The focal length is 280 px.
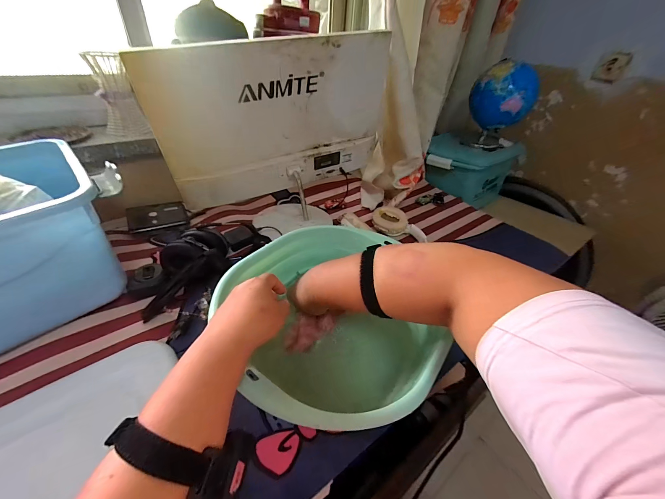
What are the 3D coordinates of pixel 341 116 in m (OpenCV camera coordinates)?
(0.022, -0.332, 0.706)

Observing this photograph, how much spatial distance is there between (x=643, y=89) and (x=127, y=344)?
1376mm

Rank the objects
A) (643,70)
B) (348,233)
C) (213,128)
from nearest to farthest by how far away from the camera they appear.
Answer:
(348,233)
(213,128)
(643,70)

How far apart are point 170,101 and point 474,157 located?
0.86 meters

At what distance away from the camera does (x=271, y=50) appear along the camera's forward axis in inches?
21.17

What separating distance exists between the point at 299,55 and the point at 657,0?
1005 millimetres

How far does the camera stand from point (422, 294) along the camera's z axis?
29.7cm

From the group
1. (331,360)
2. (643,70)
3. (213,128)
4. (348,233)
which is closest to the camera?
(331,360)

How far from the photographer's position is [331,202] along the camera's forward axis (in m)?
0.83

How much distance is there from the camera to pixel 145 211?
0.67 metres

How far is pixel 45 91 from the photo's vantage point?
2.116 ft

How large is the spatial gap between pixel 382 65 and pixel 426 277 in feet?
1.91

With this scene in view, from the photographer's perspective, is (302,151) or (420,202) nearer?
(302,151)

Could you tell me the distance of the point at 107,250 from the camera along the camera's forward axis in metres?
0.46

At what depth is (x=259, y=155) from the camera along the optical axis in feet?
2.21

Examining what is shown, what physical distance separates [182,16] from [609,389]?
0.93m

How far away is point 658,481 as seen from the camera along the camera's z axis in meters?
0.13

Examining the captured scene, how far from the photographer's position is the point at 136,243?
63.1 cm

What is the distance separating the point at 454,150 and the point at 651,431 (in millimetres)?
947

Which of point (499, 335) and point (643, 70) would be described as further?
point (643, 70)

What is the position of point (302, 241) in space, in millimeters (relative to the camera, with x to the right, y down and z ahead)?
(-55, -15, 517)

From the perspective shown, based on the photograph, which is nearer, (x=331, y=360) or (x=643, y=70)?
(x=331, y=360)

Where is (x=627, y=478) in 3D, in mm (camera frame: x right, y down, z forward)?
(145, 113, 139)
